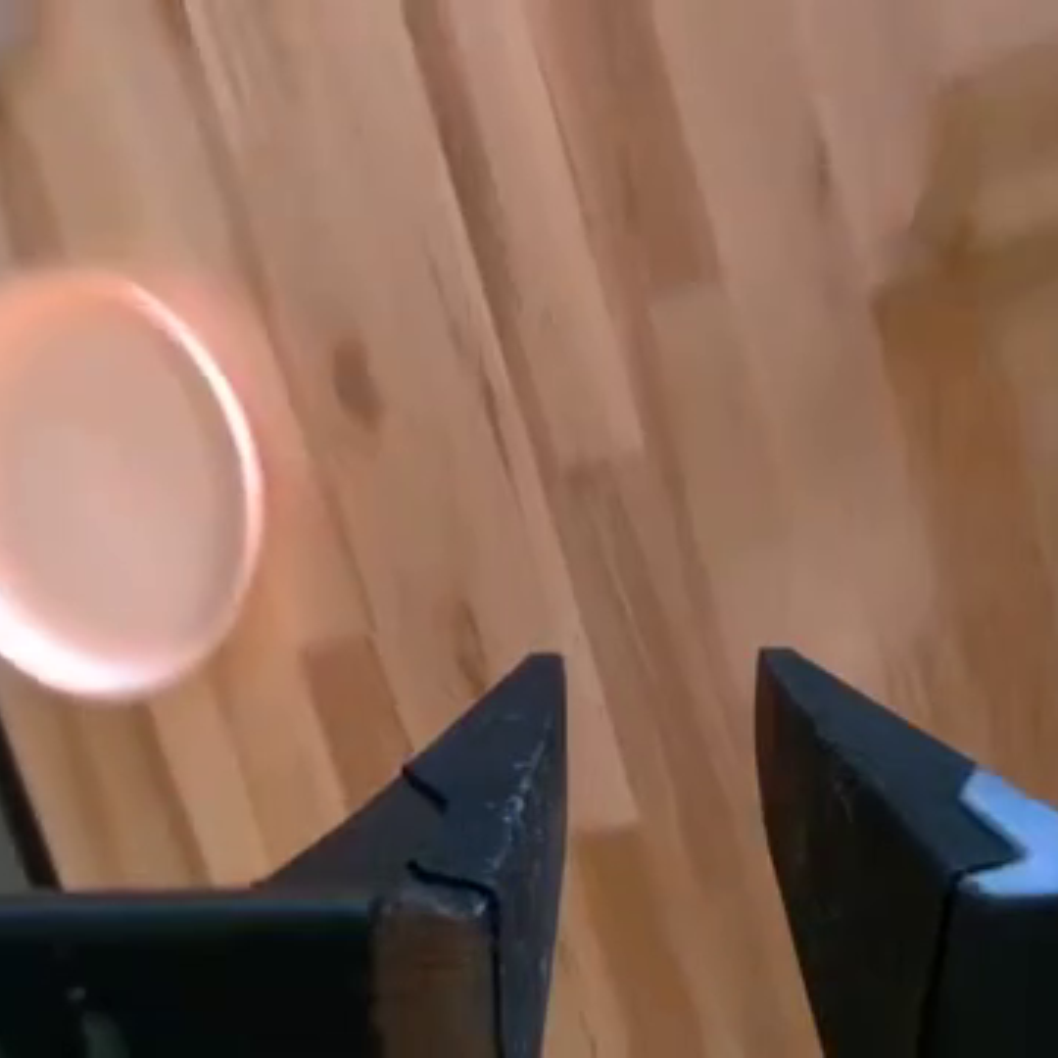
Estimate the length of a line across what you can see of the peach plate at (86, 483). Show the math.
Real size: about 19.3 cm
Opposite edges: (86, 268), (86, 697)
Apparent size = 697 - 268 = 429 px
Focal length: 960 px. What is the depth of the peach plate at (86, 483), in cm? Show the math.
Distance from the camera = focal length * real size / apparent size = 960 * 19.3 / 429 = 43.2 cm
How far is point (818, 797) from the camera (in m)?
0.083
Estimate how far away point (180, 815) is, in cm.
45.5
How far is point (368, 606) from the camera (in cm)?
40.3
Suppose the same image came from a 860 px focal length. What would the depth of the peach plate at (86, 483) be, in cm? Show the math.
Distance from the camera = focal length * real size / apparent size = 860 * 19.3 / 429 = 38.7 cm
